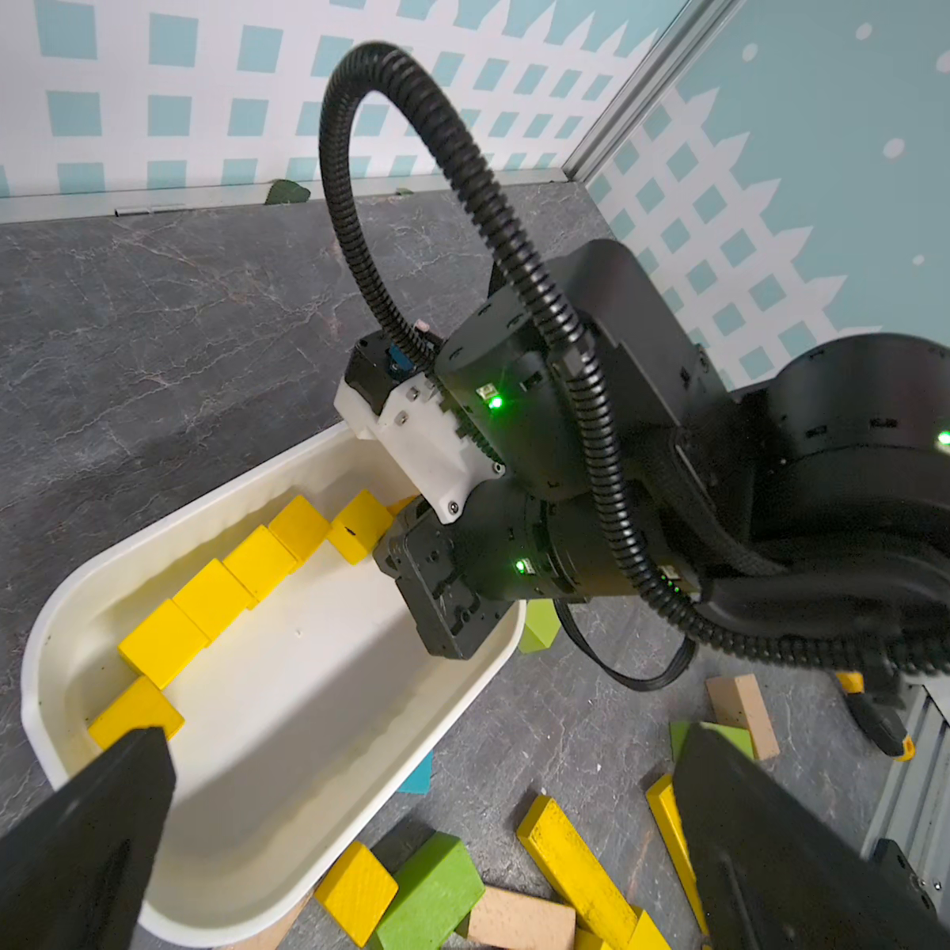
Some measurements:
In the tool frame, the cube at (356, 892) is offset from the fingertips by 31 millimeters left, 209 millimeters down and 81 millimeters forward.
For the fingers to line up with the plain tan wooden block at (509, 908), the hand should shift 52 millimeters right.
Only counting the approach direction, the white tub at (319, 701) is forward of the fingertip plane by 156 millimeters.
The TCP must translate sideways to align with the white tub, by 58 millimeters left.
The plain tan wooden block at (509, 908) lies ahead of the gripper tips, along the gripper axis, by 101 millimeters.
According to the wrist camera, the plain tan wooden block at (509, 908) sits relative to the claw's center line at 266 millimeters down.
